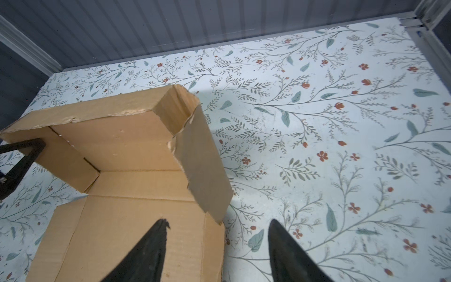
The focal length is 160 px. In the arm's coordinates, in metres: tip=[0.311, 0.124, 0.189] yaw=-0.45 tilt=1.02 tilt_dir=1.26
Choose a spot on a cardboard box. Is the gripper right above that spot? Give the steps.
Cardboard box: at (130, 148)
Spot straight below the gripper: (241, 233)
Offset right in the image ≈ -0.171 m
Offset up in the image ≈ 0.121 m
Image right, in the arm's axes = (cos(yaw), sin(yaw)) = (cos(-0.45), sin(-0.45)) = (0.900, -0.435)
Image up, in the arm's axes = (-sin(yaw), cos(yaw)) = (0.435, 0.900)
Move = offset right * image right + offset up * image up = -0.171 * (0.900, -0.435) + 0.121 * (0.435, 0.900) = (-0.101, 0.183) m
New position = tip + move = (0.311, 0.124) + (-0.101, 0.183) = (0.210, 0.307) m
Length of the move = sqrt((-0.101)^2 + 0.183^2) = 0.209 m
Lined up (within 0.02 m)? 0.209 >= 0.02, so no
